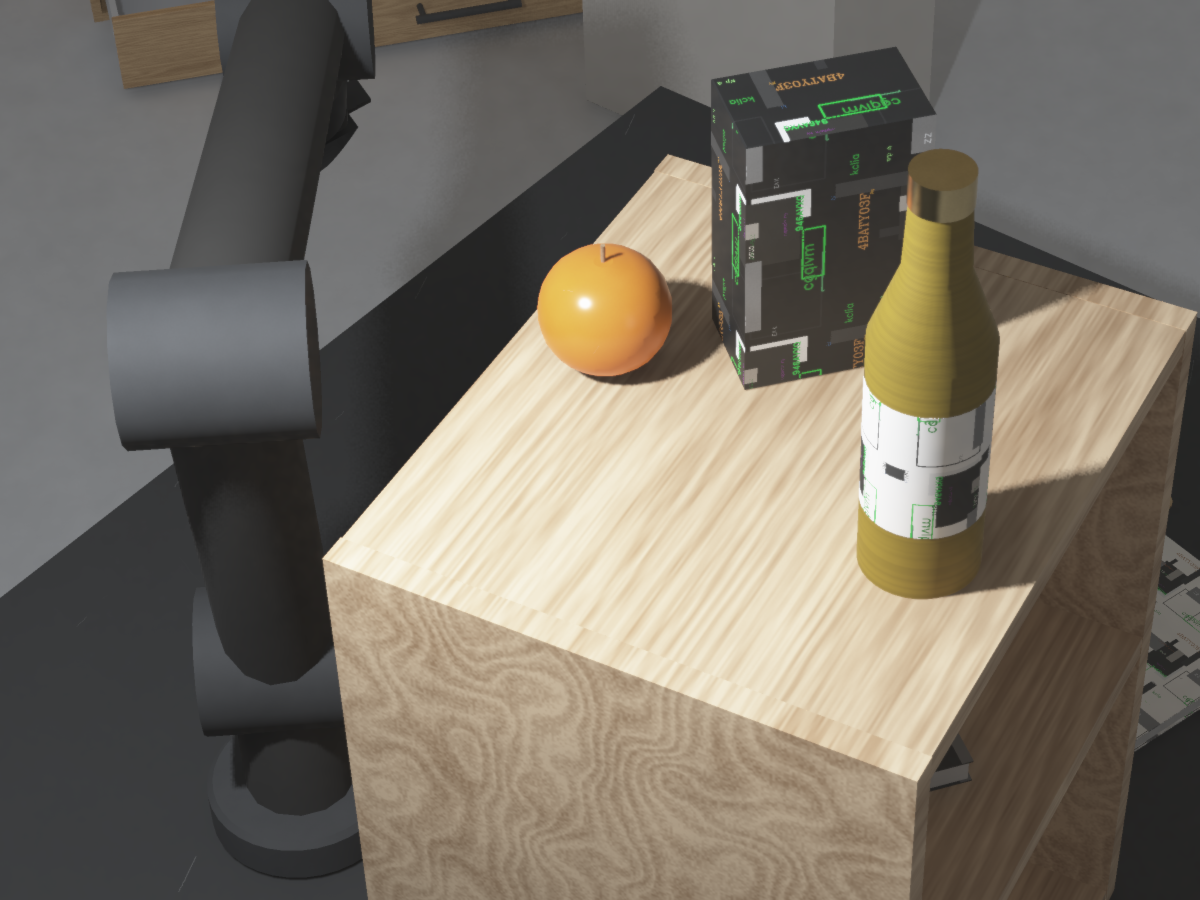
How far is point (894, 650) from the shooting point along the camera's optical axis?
1.335 metres

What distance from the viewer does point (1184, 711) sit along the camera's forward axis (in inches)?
76.02

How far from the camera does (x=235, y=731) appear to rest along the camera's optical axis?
178.3 centimetres

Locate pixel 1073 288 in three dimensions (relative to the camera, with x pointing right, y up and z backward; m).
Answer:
(0.252, 0.086, -1.524)

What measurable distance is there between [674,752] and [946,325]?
0.247 m

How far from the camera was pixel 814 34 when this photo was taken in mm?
3211

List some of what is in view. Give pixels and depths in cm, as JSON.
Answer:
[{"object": "bottle", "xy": [929, 395], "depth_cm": 127.2}]

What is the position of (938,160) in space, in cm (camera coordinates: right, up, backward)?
(14.5, 12.4, -123.0)

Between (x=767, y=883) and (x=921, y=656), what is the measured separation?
140 mm

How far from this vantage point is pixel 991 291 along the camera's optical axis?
1.525 metres

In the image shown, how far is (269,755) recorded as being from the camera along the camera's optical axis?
5.953ft

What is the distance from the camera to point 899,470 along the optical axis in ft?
4.289

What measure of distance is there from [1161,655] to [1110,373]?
0.533 m

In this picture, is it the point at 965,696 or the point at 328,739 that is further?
the point at 328,739

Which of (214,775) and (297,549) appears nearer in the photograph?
(297,549)

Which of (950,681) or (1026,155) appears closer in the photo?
(950,681)

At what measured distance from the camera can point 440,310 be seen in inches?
89.68

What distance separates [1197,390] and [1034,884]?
1.700 ft
